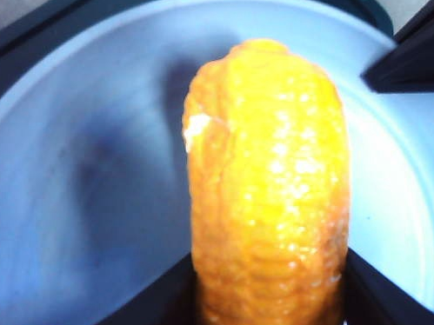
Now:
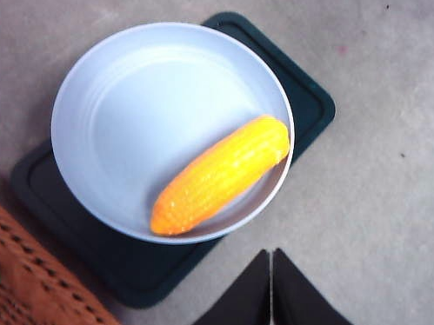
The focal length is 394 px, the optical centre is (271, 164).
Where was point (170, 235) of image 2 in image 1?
hidden
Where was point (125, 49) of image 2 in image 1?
out of view
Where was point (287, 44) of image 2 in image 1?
out of view
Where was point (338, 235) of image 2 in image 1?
hidden
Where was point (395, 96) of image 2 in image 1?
out of view
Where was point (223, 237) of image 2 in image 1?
hidden
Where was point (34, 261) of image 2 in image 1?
out of view
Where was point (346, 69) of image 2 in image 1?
out of view
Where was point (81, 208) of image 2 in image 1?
hidden
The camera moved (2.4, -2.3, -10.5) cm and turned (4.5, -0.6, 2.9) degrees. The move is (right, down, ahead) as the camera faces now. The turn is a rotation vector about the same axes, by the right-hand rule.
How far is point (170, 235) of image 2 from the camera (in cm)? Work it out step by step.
Match in image 1: hidden, so can't triangulate
Estimated depth ≈ 31.2 cm
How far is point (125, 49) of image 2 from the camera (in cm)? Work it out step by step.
Match in image 1: out of view, so can't triangulate
Estimated depth ≈ 35.9 cm
